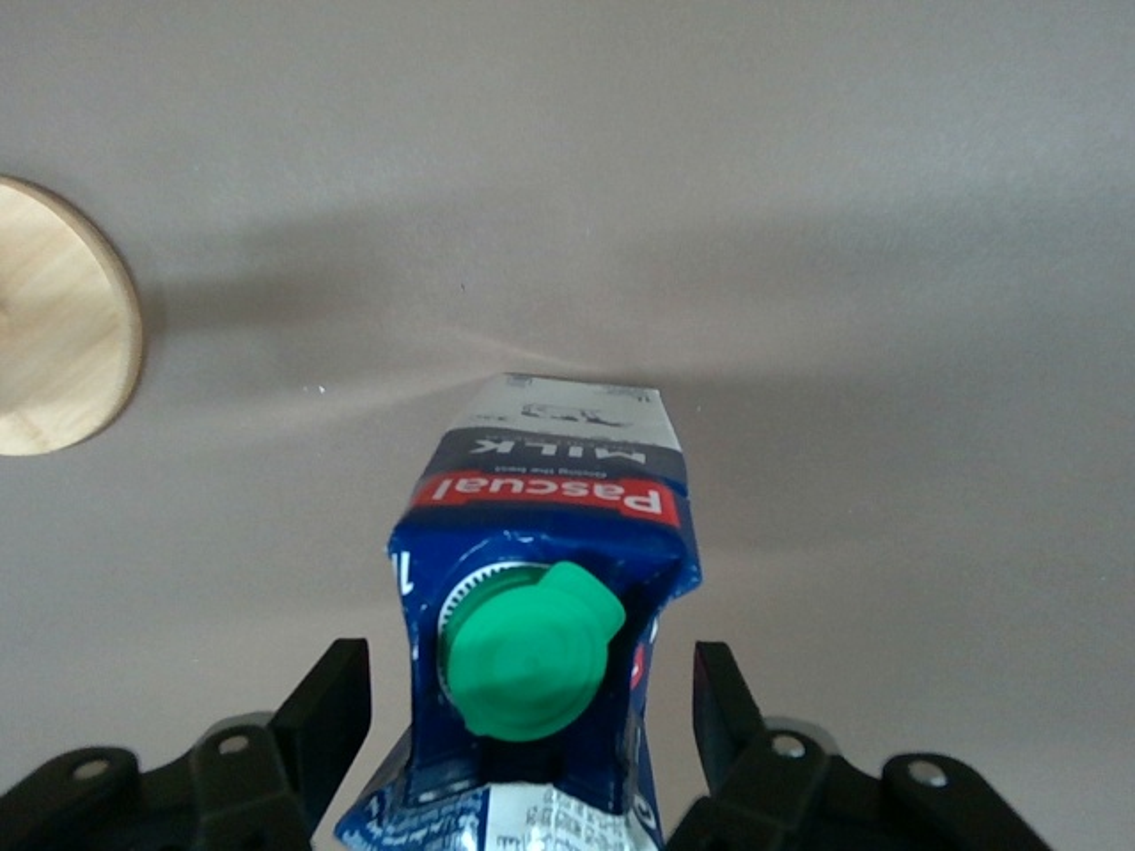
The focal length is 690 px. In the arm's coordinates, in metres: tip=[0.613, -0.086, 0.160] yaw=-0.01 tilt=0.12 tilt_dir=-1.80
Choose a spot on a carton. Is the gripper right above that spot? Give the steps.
Carton: pixel (552, 534)
Going straight down, the gripper lands at: (529, 692)
Offset right in the picture ≈ 0.008 m
Offset up in the picture ≈ 0.050 m
Picture right, in the arm's axes = (cos(yaw), sin(yaw)) = (cos(-0.01), sin(-0.01)) = (1.000, -0.010)
Picture up, in the arm's axes = (-sin(yaw), cos(yaw)) = (0.010, 1.000)
Move = offset right × picture right + offset up × picture up = 0.008 × (1.000, -0.010) + 0.050 × (0.010, 1.000) = (0.009, 0.050) m
Goal = tip + move = (0.613, -0.086) + (0.009, 0.050) = (0.622, -0.036) m
Length of the move = √(0.009² + 0.050²) = 0.051 m
Lined up (within 0.02 m)? 0.051 ≥ 0.02, so no
